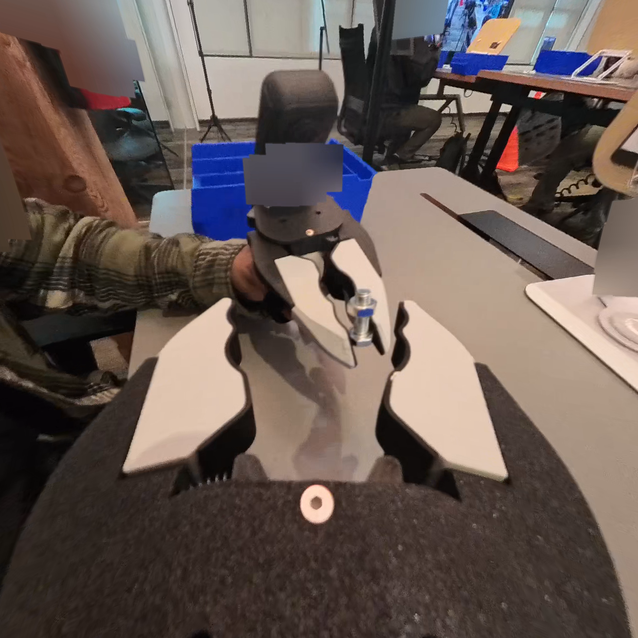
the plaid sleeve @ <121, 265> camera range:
305 mm
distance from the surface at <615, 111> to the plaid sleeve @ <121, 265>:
2064 mm
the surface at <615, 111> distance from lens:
1243 mm
